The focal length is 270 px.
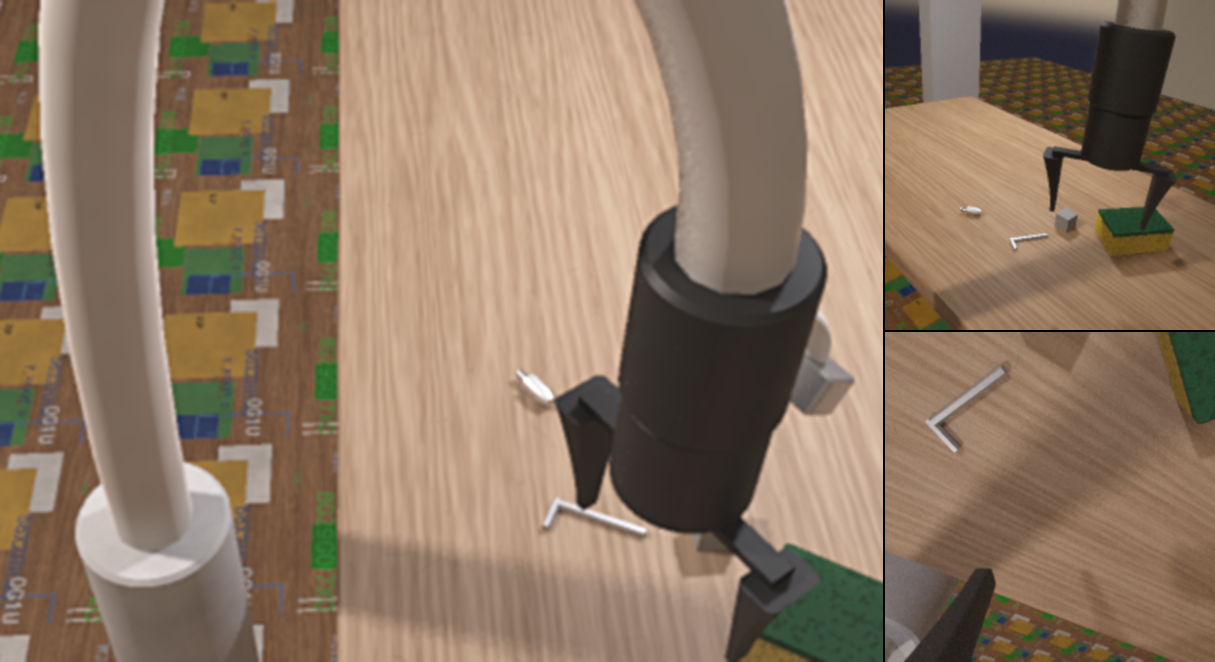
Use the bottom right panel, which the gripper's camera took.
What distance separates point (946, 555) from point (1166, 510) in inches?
7.06

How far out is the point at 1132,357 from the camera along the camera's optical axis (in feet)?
0.45

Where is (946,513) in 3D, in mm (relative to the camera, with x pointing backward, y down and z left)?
(-216, 12, 73)

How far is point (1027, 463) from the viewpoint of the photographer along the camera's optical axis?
18.2 centimetres

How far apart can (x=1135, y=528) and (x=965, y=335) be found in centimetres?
15.7

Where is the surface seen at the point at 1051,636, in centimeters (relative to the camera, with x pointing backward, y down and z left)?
(-186.5, 93.8, -1.7)

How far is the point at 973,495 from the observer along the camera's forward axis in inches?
8.01

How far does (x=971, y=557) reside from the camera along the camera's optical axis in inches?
9.42

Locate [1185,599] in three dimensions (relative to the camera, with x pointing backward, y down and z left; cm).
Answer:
(-23.3, 9.3, -12.3)

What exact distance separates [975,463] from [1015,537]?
0.07 metres

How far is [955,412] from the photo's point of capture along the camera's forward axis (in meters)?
0.17

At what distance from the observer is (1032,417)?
165mm

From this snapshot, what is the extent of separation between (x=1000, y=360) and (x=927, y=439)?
0.228 feet

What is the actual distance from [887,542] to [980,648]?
211.4 cm

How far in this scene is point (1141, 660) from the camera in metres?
1.91

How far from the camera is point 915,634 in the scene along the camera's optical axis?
286 mm

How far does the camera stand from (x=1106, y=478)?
0.585 ft
